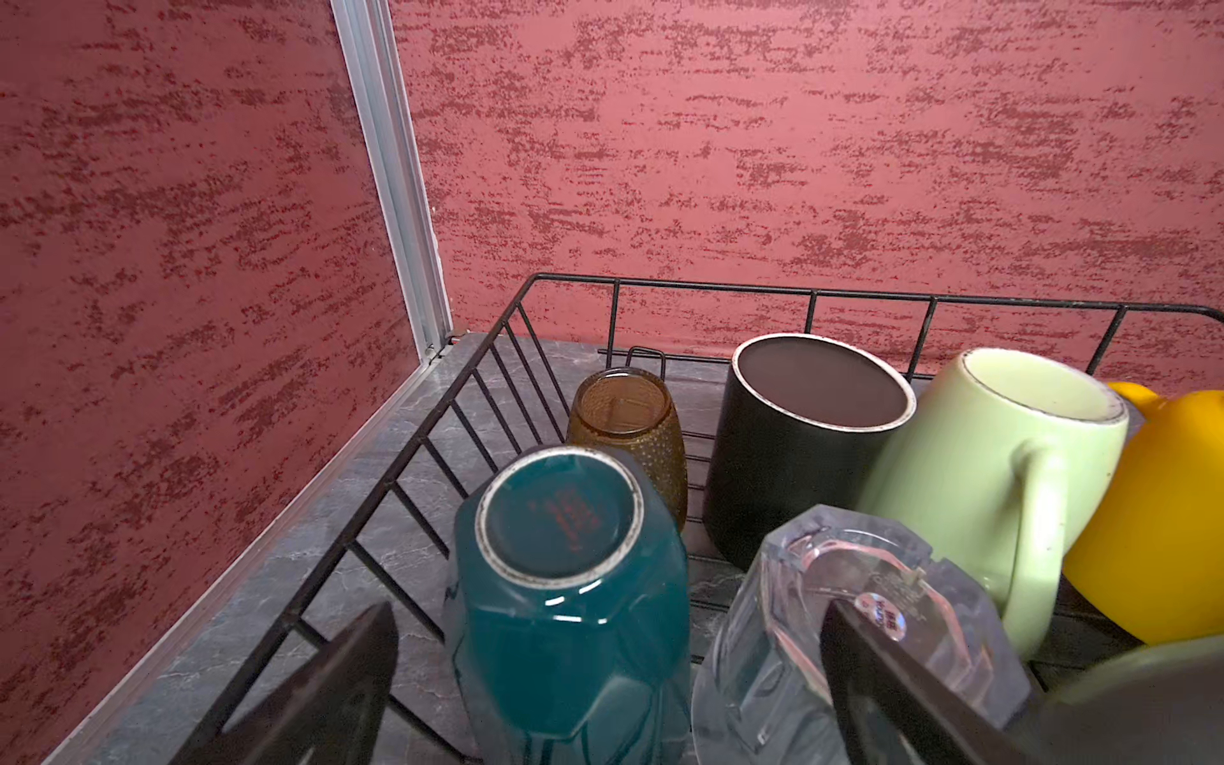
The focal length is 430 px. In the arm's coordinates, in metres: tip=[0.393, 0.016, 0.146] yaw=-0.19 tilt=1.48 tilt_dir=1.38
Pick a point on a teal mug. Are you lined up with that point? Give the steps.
Teal mug: at (563, 584)
Spot straight below the gripper: (607, 640)
Offset right in the picture ≈ -0.011 m
Offset up in the picture ≈ 0.009 m
Picture right, in the arm's axes = (cos(yaw), sin(yaw)) = (cos(-0.19), sin(-0.19)) = (0.982, -0.189)
Picture up, in the arm's axes = (-sin(yaw), cos(yaw)) = (0.189, 0.982)
Move = offset right · picture right + offset up · picture up = -0.011 · (0.982, -0.189) + 0.009 · (0.189, 0.982) = (-0.009, 0.011) m
New position = tip + move = (0.393, 0.016) + (-0.009, 0.011) = (0.384, 0.027) m
Distance to move = √((-0.009)² + 0.011²) = 0.014 m
Lined up (within 0.02 m)? 0.014 < 0.02, so yes
